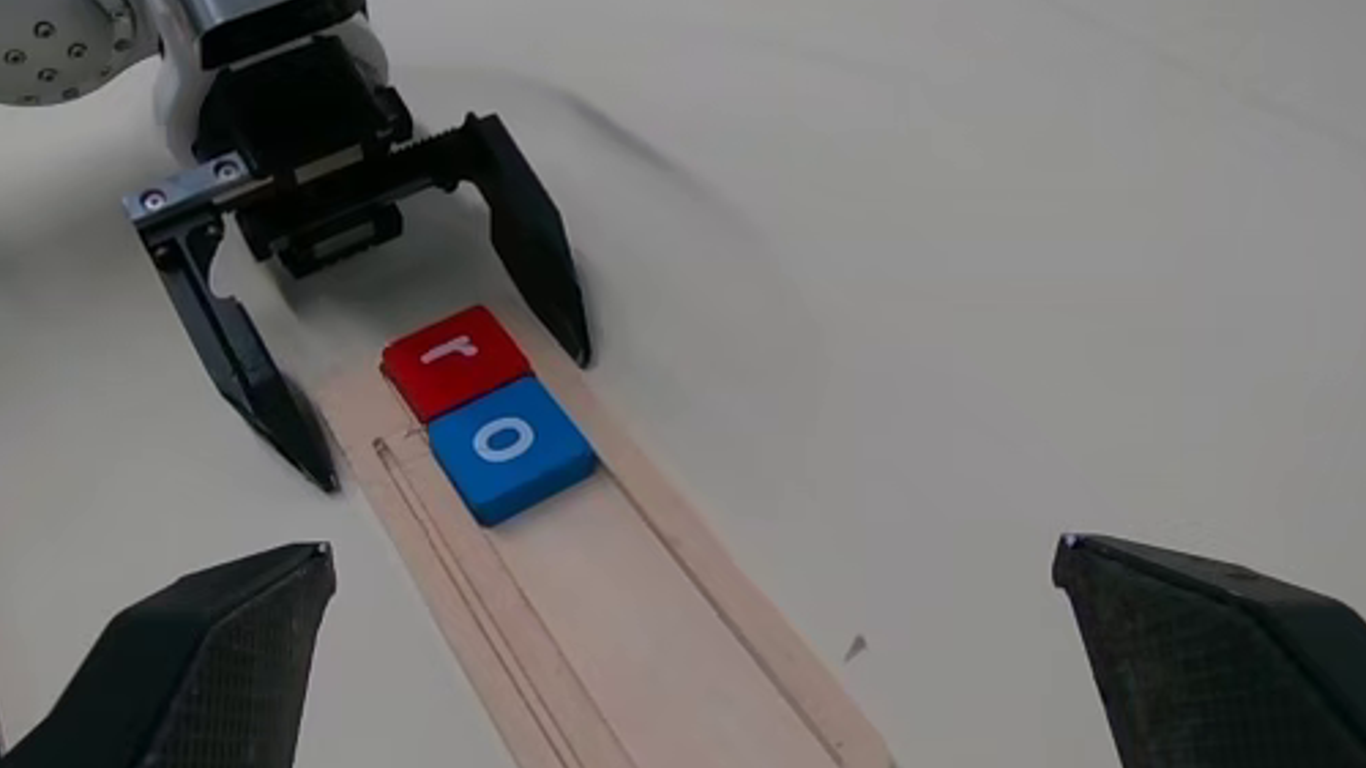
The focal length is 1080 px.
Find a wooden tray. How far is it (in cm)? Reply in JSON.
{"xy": [687, 742], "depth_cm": 21.4}
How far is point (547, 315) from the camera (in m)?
0.286
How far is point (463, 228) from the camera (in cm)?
32.1
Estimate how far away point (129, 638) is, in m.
0.075
